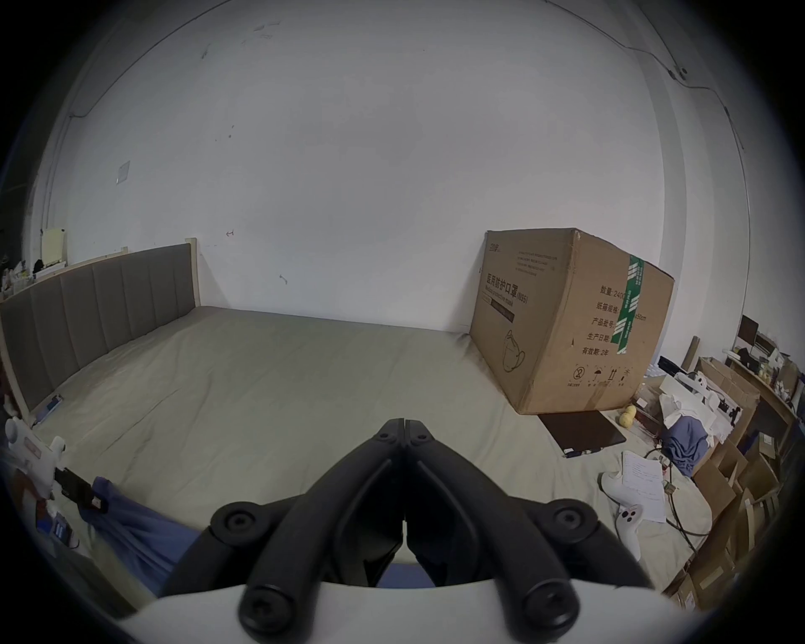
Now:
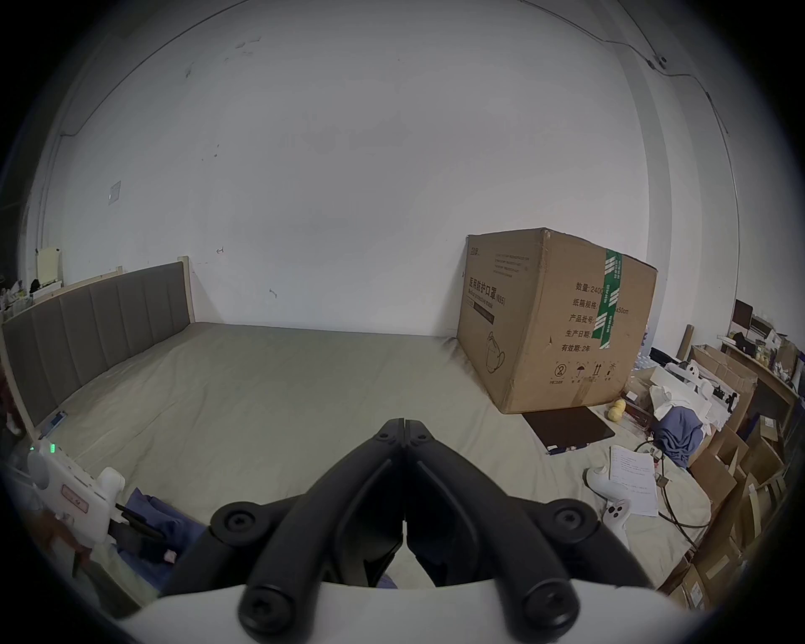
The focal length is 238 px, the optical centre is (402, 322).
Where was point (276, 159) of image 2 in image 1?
[293, 142]
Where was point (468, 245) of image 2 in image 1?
[487, 240]
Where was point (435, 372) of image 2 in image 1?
[450, 368]
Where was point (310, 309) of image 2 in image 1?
[321, 298]
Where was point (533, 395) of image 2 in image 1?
[551, 397]
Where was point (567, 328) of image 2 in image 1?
[589, 331]
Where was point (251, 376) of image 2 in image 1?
[259, 364]
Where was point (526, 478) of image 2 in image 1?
[545, 481]
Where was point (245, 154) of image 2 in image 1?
[260, 136]
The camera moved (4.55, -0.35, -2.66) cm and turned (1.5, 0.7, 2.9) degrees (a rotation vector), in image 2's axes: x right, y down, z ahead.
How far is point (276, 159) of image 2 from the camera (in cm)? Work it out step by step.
Same point in image 1: (293, 142)
Lens distortion: too large to triangulate
Depth ≈ 86.7 cm
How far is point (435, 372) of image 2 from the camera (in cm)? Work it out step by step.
Same point in image 1: (450, 368)
Lens distortion: small
Corrected for the turn = (450, 368) rotated by (-1.5, -0.7, -2.9) degrees = (450, 372)
Shift in x = 450 - 435 = 15 px
Pixels from centre = 450 - 402 = 48 px
Depth = (focal length * move right - pixels from centre * move ahead) / shift = (238 * 4.55 - 48 * (-2.66)) / 15 = (1082.9 - (-127.68)) / 15 = 1210.58 / 15 = 80.7 cm
